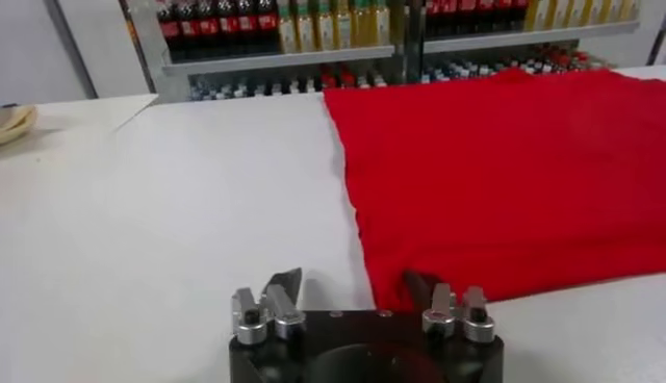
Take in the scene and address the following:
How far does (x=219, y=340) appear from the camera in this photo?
0.22 meters

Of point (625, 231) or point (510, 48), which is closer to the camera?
point (625, 231)

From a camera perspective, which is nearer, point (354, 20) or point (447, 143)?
point (447, 143)

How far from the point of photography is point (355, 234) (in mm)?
296

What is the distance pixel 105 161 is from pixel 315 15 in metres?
1.05

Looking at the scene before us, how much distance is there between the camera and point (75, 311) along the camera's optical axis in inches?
9.67

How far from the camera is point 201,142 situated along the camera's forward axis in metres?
0.48

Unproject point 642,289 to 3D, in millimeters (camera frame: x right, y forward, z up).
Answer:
(211, 232, -63)

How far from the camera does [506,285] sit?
23.6cm

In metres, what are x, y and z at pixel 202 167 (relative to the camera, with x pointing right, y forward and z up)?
(-0.159, 0.416, 0.036)

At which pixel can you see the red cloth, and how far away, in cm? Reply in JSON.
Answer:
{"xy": [500, 177], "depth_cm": 35.0}

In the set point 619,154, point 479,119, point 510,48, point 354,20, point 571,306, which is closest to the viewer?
point 571,306

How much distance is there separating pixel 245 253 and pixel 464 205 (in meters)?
0.20

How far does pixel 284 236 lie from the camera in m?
0.30

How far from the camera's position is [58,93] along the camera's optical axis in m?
1.88

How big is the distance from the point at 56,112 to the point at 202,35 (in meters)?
0.75

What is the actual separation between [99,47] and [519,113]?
6.898 feet

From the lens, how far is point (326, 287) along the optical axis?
25.0 centimetres
